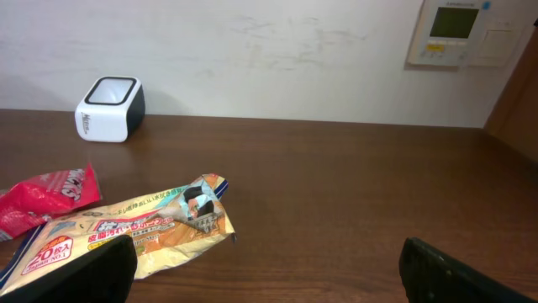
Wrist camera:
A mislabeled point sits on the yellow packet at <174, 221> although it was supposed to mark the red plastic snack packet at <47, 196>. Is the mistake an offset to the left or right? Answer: Right
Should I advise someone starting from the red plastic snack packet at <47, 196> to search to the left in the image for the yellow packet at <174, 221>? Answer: No
